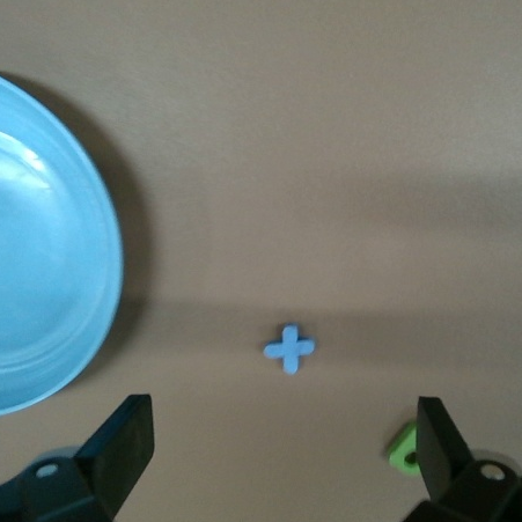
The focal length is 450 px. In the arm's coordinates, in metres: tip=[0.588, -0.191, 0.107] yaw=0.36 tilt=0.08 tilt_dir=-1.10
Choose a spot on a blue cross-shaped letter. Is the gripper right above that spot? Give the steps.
Blue cross-shaped letter: pixel (292, 346)
Going straight down, the gripper lands at: (293, 327)
Error right in the picture ≈ -0.001 m
Error up in the picture ≈ -0.012 m
Picture right, in the arm's axes = (cos(yaw), sin(yaw)) = (cos(0.36), sin(0.36)) = (0.936, 0.352)
Picture up, in the arm's axes = (-sin(yaw), cos(yaw)) = (-0.352, 0.936)
Move = error right * picture right + error up * picture up = -0.001 * (0.936, 0.352) + (-0.012) * (-0.352, 0.936) = (0.003, -0.012) m
New position = tip + move = (0.588, -0.191) + (0.003, -0.012) = (0.591, -0.203) m
Distance to move = sqrt(0.003^2 + (-0.012)^2) = 0.012 m
Lined up (within 0.02 m)? 0.012 < 0.02, so yes
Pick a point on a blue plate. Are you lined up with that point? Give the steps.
Blue plate: pixel (29, 241)
Going straight down, the gripper lands at: (293, 327)
Error right in the picture ≈ -0.152 m
Error up in the picture ≈ 0.055 m
Picture right, in the arm's axes = (cos(yaw), sin(yaw)) = (cos(0.36), sin(0.36)) = (0.936, 0.352)
Picture up, in the arm's axes = (-sin(yaw), cos(yaw)) = (-0.352, 0.936)
Move = error right * picture right + error up * picture up = -0.152 * (0.936, 0.352) + 0.055 * (-0.352, 0.936) = (-0.162, -0.002) m
New position = tip + move = (0.588, -0.191) + (-0.162, -0.002) = (0.426, -0.193) m
Distance to move = sqrt((-0.162)^2 + (-0.002)^2) = 0.162 m
Lined up (within 0.02 m)? 0.162 >= 0.02, so no
